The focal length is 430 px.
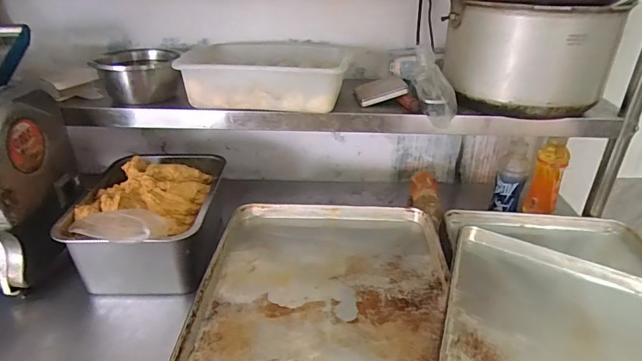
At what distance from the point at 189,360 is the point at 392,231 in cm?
45.5

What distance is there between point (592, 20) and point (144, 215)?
0.851m

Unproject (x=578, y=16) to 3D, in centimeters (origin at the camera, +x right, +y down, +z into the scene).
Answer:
(42.7, -27.1, 71.5)

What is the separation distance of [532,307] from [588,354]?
9.7 centimetres

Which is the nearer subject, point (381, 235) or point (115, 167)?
point (381, 235)

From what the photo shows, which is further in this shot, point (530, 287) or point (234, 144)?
point (234, 144)

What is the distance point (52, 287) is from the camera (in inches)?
33.27

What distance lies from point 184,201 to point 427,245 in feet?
1.622

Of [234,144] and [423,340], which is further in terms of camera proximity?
[234,144]

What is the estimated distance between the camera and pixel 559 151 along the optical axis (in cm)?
100.5

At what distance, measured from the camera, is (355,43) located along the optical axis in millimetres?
1140

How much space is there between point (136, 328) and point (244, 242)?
0.783 ft

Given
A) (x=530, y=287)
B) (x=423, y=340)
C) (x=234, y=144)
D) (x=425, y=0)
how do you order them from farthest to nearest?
(x=234, y=144) > (x=425, y=0) > (x=530, y=287) > (x=423, y=340)

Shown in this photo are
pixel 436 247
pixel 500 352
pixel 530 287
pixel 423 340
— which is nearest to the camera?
pixel 500 352

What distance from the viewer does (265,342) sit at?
62.7 centimetres

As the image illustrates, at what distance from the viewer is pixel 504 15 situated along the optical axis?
774 millimetres

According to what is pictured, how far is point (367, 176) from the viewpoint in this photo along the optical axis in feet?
4.191

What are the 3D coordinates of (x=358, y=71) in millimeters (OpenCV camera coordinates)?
(102, -291, 1153)

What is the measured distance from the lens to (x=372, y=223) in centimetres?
89.9

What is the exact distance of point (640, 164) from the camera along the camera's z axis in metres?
1.264

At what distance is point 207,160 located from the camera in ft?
3.457

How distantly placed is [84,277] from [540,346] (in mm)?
777

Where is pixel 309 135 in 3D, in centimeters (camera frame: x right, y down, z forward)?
(-3.4, -13.1, 125.1)
